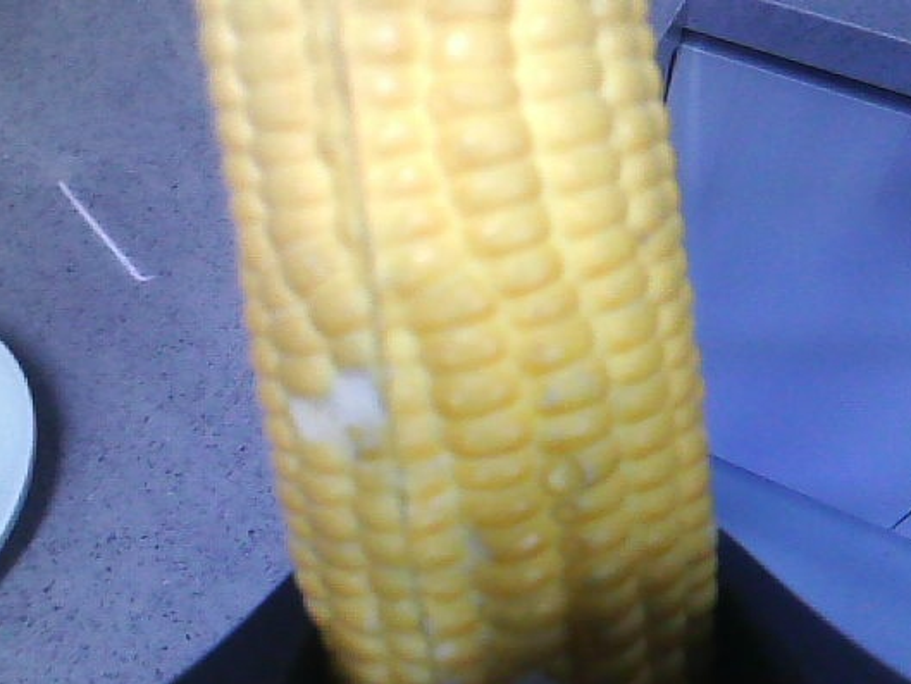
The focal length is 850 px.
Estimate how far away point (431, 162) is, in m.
0.073
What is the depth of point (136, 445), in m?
0.416
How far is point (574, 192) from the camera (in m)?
0.076
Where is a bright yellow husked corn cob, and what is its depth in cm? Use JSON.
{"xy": [455, 197], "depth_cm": 7.4}
